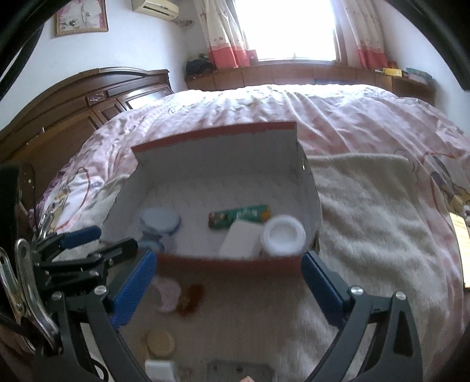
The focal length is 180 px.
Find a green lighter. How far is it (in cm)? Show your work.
Pixel: (239, 216)
Opposite edges: (208, 222), (270, 212)
Span in the image = √((270 - 208)² + (222 - 212)²) = 63 px
Real span ≈ 7.9 cm
Distance = focal length × real span / span in the image = 180 × 7.9 / 63 = 22.6 cm
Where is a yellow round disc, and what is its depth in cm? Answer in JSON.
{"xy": [160, 342], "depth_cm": 13.4}
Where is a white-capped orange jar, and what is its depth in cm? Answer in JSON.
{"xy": [283, 235], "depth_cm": 15.3}
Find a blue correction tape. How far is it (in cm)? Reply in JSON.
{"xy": [160, 220], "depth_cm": 24.7}
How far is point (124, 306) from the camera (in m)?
0.064
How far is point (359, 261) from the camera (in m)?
0.150
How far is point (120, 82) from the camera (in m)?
1.044
